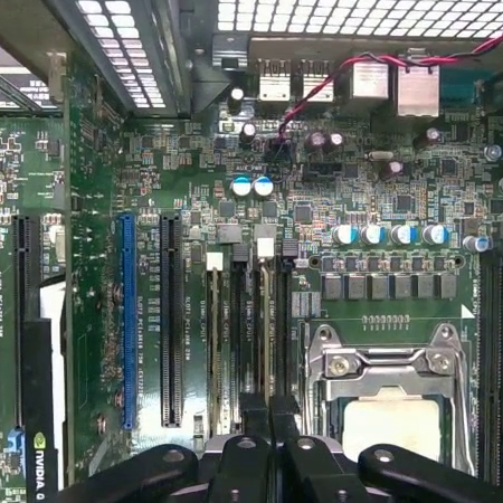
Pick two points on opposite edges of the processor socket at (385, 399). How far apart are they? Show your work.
Actual span ~ 7.3 cm
Edge pixels: (305, 399), (468, 399)
Span in the image = 468 - 305 = 163 px
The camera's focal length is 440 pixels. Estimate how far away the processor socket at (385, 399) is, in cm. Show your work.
Distance = focal length * actual span / span in the image = 440 * 7.3 / 163 = 19.7 cm
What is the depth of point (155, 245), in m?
0.194
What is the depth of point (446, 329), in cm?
20.0
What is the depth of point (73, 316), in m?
0.124
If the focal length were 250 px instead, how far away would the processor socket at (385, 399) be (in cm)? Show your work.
Distance = focal length * actual span / span in the image = 250 * 7.3 / 163 = 11.2 cm
